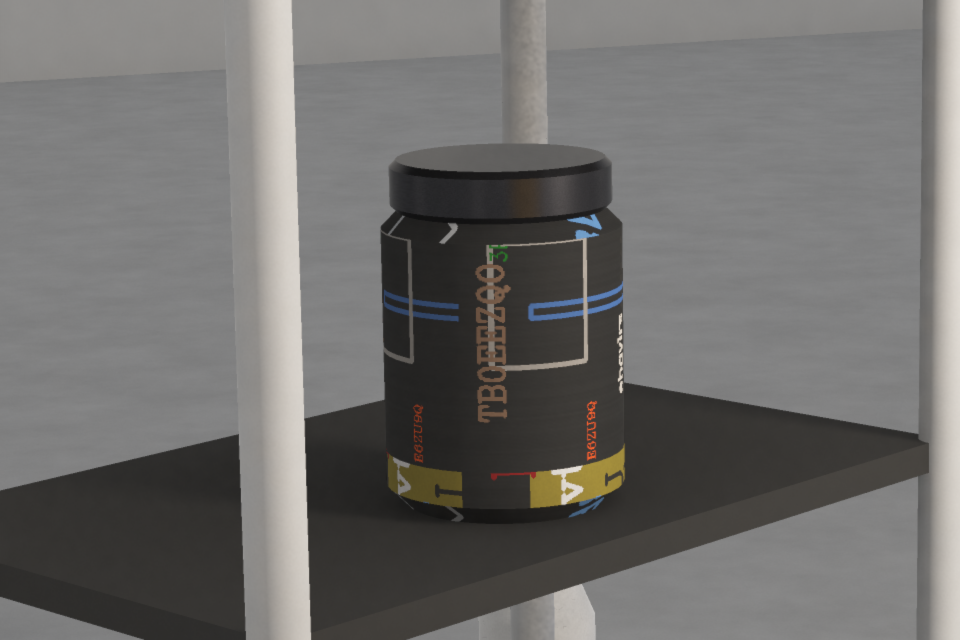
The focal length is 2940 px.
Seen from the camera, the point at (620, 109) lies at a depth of 11 feet.
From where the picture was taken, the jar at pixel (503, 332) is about 3 feet away.
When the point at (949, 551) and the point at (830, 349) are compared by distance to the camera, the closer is the point at (949, 551).
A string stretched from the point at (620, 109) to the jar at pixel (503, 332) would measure 8 feet.
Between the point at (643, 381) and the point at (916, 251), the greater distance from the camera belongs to the point at (916, 251).
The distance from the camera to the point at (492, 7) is 13 feet.
